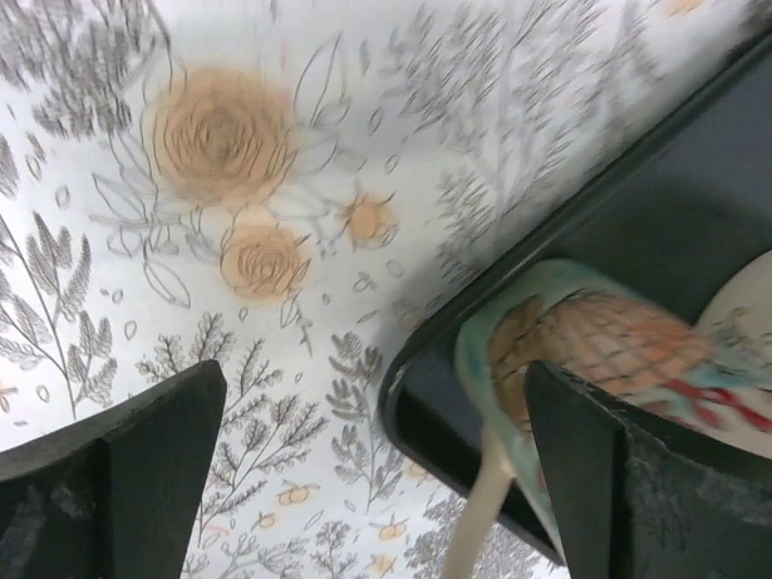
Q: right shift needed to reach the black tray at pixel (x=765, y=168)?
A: Yes
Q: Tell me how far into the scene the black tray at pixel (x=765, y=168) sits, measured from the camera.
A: 0.238 metres
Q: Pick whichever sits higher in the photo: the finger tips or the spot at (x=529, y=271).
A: The spot at (x=529, y=271)
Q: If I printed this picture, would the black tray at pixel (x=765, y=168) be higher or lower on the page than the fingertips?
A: Higher
